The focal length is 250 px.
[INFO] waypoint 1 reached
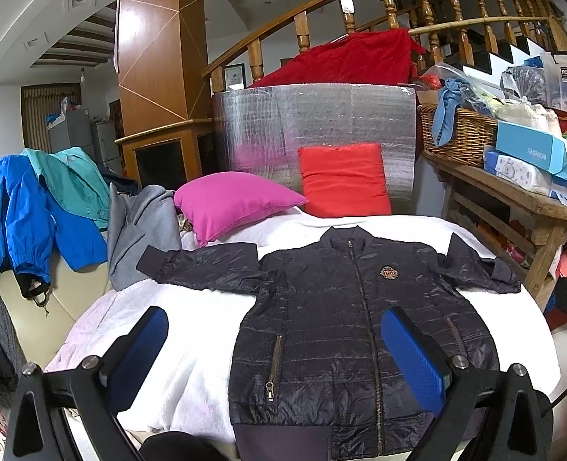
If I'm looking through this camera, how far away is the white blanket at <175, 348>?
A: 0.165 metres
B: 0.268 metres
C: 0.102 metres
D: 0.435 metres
D
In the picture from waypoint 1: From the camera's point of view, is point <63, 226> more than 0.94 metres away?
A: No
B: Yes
A
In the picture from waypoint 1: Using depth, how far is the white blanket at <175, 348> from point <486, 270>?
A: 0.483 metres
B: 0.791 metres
B
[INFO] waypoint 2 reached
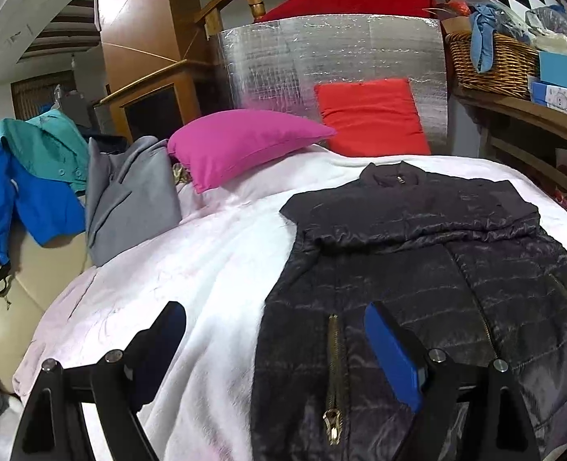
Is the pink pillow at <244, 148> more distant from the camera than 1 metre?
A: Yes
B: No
B
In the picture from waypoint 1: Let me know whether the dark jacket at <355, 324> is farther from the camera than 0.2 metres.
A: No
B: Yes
B
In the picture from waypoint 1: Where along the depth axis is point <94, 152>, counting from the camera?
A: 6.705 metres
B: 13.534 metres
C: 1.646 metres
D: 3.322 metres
D
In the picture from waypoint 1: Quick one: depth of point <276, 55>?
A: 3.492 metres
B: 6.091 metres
A
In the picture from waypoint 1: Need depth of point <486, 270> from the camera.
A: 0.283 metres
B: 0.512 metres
B
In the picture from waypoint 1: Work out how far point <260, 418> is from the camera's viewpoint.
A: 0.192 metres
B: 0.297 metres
B
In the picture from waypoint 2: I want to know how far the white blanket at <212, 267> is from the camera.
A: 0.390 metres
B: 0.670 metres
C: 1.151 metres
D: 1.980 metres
A
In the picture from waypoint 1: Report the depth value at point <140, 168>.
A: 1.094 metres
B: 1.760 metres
A
